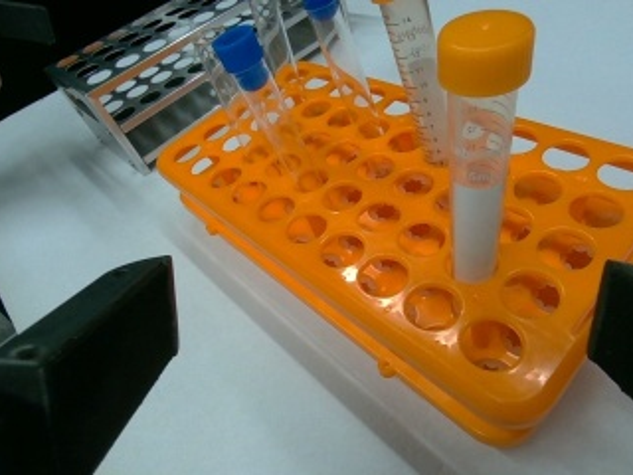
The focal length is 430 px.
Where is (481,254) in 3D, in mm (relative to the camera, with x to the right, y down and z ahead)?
(54, 5, 137)

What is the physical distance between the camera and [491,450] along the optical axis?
153mm

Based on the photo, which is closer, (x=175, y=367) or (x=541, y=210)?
(x=541, y=210)

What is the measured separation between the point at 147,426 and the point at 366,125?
0.181m

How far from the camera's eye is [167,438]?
19.3 cm

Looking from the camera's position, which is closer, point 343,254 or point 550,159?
point 343,254

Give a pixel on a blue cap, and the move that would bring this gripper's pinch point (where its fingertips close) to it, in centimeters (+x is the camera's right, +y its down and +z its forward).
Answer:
[238, 50], offset (-4.2, -7.3, 4.1)

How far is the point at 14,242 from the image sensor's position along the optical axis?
0.335 meters

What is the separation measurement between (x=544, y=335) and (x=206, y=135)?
218 mm

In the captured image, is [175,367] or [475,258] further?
[175,367]

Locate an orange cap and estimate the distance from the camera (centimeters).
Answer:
(487, 56), 9.0 centimeters

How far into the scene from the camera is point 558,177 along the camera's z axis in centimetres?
16.6

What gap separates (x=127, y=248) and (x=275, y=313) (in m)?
0.131

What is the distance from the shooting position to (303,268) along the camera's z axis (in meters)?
0.173

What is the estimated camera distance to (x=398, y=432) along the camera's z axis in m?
0.166

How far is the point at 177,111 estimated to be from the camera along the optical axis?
13.86 inches

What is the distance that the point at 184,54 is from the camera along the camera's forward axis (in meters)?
0.363

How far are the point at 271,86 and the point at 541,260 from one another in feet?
0.392

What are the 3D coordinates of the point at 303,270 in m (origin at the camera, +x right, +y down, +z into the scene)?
(-0.005, 0.013, 0.173)
